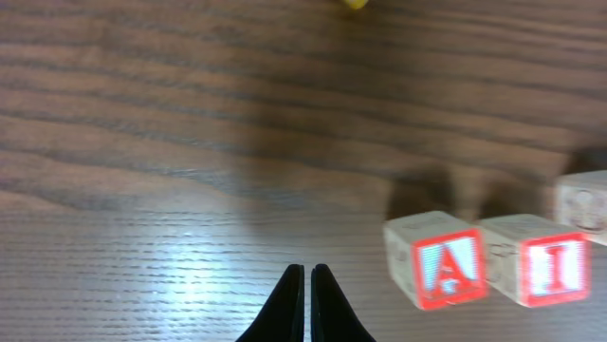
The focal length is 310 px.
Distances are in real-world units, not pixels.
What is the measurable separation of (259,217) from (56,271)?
0.093 m

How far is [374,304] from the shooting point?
154 millimetres

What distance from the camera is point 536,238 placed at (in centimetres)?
12.6

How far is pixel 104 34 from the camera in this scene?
0.421 ft

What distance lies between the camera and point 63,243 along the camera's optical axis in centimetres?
13.5

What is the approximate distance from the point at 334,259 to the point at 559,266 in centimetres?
9.5

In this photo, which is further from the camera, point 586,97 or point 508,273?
point 586,97

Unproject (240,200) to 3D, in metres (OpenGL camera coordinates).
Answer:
(-0.030, -0.013, -0.141)

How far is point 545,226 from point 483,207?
0.086 ft

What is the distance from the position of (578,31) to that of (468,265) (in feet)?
0.423

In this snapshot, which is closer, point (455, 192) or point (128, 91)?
point (128, 91)

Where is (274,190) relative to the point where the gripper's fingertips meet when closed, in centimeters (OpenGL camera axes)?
(-1.4, 2.5, -4.7)

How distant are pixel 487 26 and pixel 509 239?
3.90 inches

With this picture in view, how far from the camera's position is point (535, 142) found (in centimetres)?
15.3

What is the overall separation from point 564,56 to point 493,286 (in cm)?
11.8

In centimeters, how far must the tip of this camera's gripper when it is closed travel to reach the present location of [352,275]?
6.3

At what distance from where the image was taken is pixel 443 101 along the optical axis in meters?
0.146

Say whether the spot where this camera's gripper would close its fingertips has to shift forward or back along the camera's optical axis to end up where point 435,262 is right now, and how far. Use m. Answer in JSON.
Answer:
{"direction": "forward", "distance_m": 0.026}

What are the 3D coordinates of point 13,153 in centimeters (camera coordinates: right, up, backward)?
(-12.4, 0.8, -12.9)

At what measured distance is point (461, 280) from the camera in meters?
0.123

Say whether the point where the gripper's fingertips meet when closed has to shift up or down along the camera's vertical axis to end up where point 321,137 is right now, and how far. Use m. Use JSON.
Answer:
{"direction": "up", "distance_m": 0.049}

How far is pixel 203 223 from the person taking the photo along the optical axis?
14.1 centimetres

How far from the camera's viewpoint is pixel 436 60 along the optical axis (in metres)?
0.144

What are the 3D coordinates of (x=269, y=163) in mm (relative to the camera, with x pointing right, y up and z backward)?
(-17, 3, -141)
